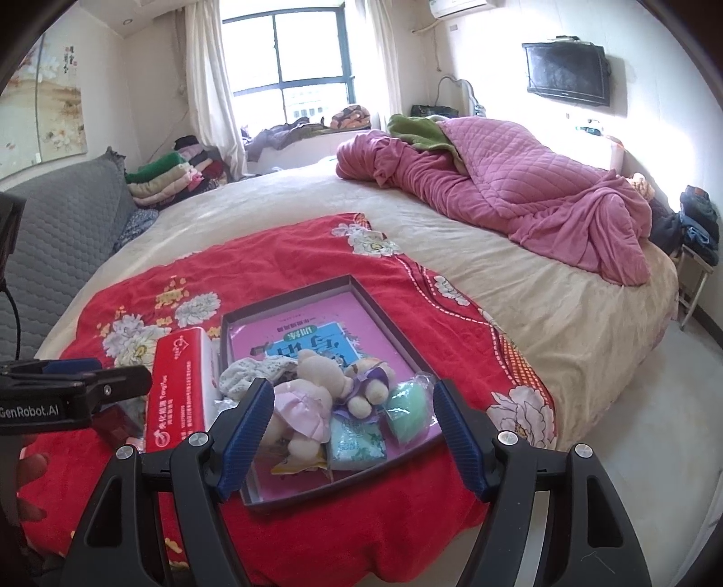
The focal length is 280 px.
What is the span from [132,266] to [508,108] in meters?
2.972

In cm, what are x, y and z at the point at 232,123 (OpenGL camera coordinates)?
(-115.8, 174.3, -201.0)

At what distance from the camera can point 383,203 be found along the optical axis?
0.883 meters

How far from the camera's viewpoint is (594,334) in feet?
1.064

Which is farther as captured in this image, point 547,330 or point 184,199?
point 184,199

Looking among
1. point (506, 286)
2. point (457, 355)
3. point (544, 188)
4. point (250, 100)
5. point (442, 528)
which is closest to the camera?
point (442, 528)

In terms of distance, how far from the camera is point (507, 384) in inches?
11.63

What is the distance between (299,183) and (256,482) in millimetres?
1350

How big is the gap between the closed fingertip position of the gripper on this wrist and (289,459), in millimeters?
155

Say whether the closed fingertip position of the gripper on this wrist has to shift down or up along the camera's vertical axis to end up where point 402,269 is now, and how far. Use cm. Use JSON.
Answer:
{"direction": "up", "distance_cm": 11.0}

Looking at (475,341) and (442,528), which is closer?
(442,528)

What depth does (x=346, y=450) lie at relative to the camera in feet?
0.729

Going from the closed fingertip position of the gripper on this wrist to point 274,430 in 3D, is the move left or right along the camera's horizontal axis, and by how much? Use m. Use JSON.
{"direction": "left", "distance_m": 0.067}

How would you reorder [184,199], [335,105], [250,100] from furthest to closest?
[335,105] → [250,100] → [184,199]

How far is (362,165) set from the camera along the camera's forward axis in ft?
3.434

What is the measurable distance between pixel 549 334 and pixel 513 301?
0.294 ft

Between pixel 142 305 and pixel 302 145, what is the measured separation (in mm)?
2699

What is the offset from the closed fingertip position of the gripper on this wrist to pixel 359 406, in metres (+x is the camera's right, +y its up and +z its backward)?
(0.002, -0.048, -0.106)

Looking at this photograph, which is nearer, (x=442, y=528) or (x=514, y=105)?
(x=442, y=528)

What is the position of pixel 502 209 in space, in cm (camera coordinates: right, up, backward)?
(36.6, 25.0, -60.0)

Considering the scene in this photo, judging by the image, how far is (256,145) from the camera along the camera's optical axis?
2.402 m

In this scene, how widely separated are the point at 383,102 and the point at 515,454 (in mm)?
3332

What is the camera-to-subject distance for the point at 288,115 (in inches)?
111.93

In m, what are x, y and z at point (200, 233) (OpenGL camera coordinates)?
(-0.573, 0.280, -0.886)

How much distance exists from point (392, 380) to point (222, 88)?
9.611 feet

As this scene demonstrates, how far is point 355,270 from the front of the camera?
522 millimetres

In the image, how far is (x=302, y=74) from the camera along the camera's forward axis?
8.441ft
